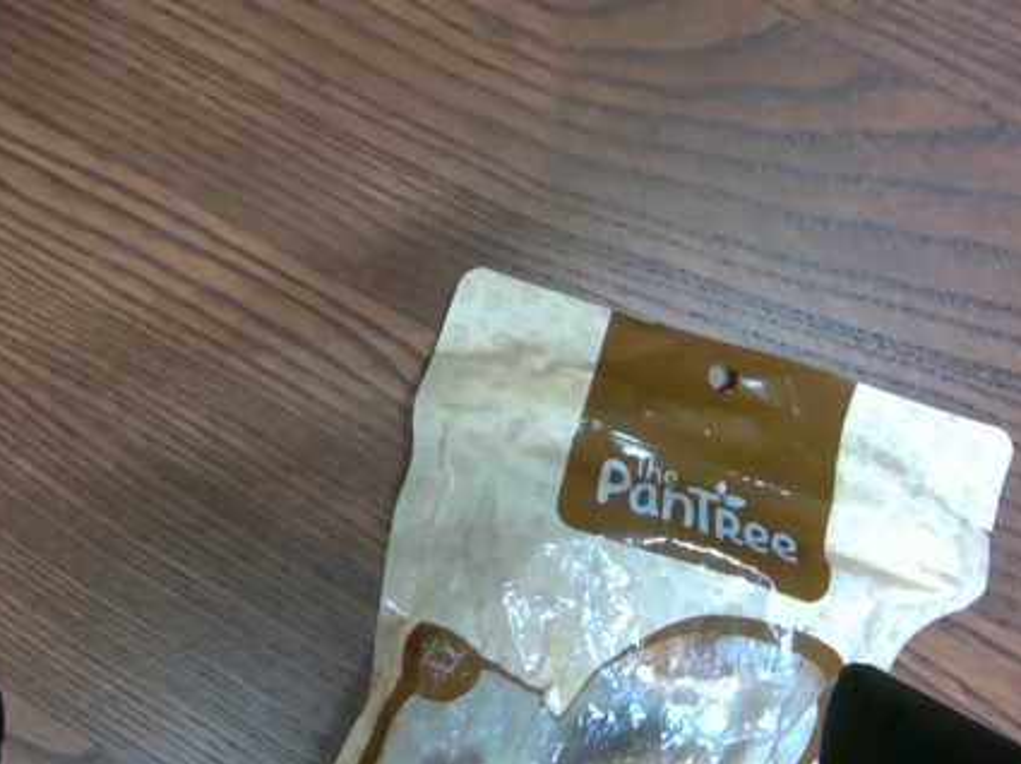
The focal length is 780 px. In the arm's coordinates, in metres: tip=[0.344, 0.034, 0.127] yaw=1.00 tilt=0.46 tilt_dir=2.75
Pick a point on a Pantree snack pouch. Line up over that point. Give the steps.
Pantree snack pouch: at (693, 524)
Going straight down, the gripper lands at: (432, 556)
Offset right in the image ≈ 0.067 m
Offset up in the image ≈ 0.011 m
Image right, in the arm's axes = (cos(yaw), sin(yaw)) = (cos(1.00), sin(1.00)) = (0.540, 0.841)
Image up, in the arm's axes = (-sin(yaw), cos(yaw)) = (-0.841, 0.540)
Move = offset right · image right + offset up · image up = 0.067 · (0.540, 0.841) + 0.011 · (-0.841, 0.540) = (0.027, 0.062) m
Goal = tip + move = (0.344, 0.034) + (0.027, 0.062) = (0.371, 0.096) m
Distance to move = √(0.027² + 0.062²) = 0.068 m
Lined up before moving (within 0.02 m)? 0.068 ≥ 0.02, so no
